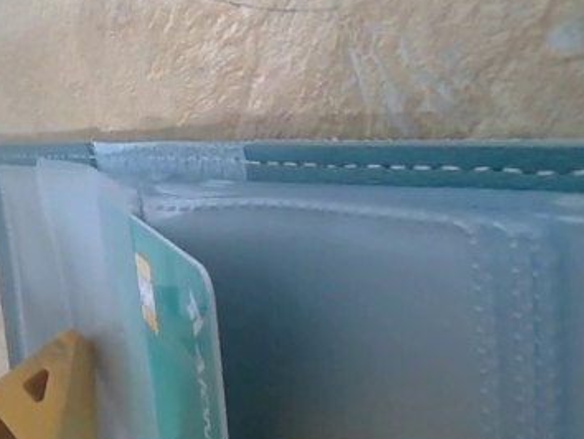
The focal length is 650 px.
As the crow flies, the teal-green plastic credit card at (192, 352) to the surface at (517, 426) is 0.038 m.
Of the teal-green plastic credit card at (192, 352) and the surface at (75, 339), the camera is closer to the teal-green plastic credit card at (192, 352).
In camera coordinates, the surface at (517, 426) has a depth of 0.063 m.
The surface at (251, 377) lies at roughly 0.089 m from the camera.
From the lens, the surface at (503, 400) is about 0.064 m away.
